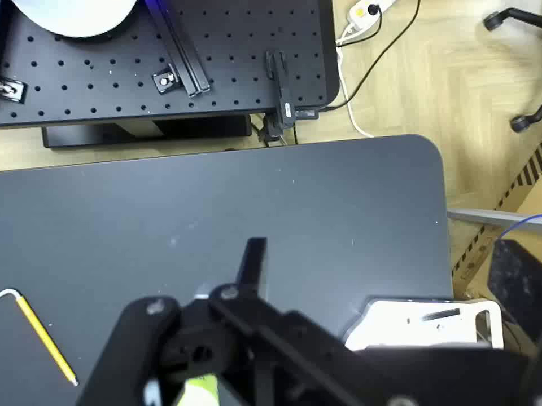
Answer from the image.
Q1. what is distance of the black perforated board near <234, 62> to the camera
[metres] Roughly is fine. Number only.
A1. 0.57

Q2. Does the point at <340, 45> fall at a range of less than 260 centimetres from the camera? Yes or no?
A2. Yes

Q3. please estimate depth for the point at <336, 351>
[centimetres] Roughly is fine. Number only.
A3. 8

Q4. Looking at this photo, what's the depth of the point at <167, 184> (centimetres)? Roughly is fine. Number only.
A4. 60

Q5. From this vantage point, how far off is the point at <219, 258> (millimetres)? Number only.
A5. 613

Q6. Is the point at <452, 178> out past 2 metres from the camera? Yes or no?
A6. No

